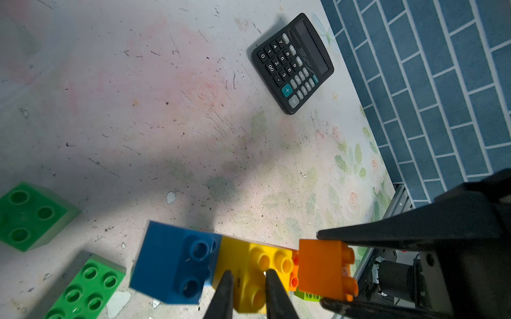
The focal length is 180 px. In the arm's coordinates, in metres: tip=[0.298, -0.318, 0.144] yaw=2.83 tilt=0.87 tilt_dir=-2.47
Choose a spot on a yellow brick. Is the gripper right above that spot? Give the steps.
Yellow brick: pixel (249, 256)
Going straight down, the gripper lands at: (249, 272)
Offset right in the picture ≈ -0.005 m
Offset up in the picture ≈ 0.009 m
Picture right, in the arm's axes = (cos(yaw), sin(yaw)) = (cos(2.83), sin(2.83)) = (-0.952, 0.307)
Picture up, in the arm's axes = (-sin(yaw), cos(yaw)) = (-0.307, -0.952)
Move = offset right · picture right + offset up · picture up = -0.005 · (-0.952, 0.307) + 0.009 · (-0.307, -0.952) = (0.002, -0.010) m
New position = tip + move = (0.298, -0.318) + (0.002, -0.010) = (0.300, -0.328) m
Distance to move = √(0.002² + (-0.010)²) = 0.010 m
Lined up (within 0.02 m)? 0.010 < 0.02, so yes
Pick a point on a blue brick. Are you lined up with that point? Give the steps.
Blue brick: pixel (165, 262)
Going straight down, the gripper lands at: (249, 272)
Offset right in the picture ≈ -0.040 m
Offset up in the picture ≈ 0.006 m
Picture right, in the arm's axes = (cos(yaw), sin(yaw)) = (cos(2.83), sin(2.83)) = (-0.952, 0.307)
Picture up, in the arm's axes = (-sin(yaw), cos(yaw)) = (-0.307, -0.952)
Move = offset right · picture right + offset up · picture up = -0.040 · (-0.952, 0.307) + 0.006 · (-0.307, -0.952) = (0.036, -0.018) m
New position = tip + move = (0.298, -0.318) + (0.036, -0.018) = (0.334, -0.336) m
Distance to move = √(0.036² + (-0.018)²) = 0.040 m
Lined up (within 0.02 m)? 0.040 ≥ 0.02, so no
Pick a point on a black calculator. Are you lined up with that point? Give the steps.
Black calculator: pixel (293, 63)
Going straight down, the gripper lands at: (249, 272)
Offset right in the picture ≈ 0.157 m
Offset up in the picture ≈ 0.274 m
Picture right, in the arm's axes = (cos(yaw), sin(yaw)) = (cos(2.83), sin(2.83)) = (-0.952, 0.307)
Picture up, in the arm's axes = (-sin(yaw), cos(yaw)) = (-0.307, -0.952)
Move = offset right · picture right + offset up · picture up = 0.157 · (-0.952, 0.307) + 0.274 · (-0.307, -0.952) = (-0.234, -0.213) m
New position = tip + move = (0.298, -0.318) + (-0.234, -0.213) = (0.064, -0.531) m
Distance to move = √((-0.234)² + (-0.213)²) = 0.316 m
Lined up (within 0.02 m)? 0.316 ≥ 0.02, so no
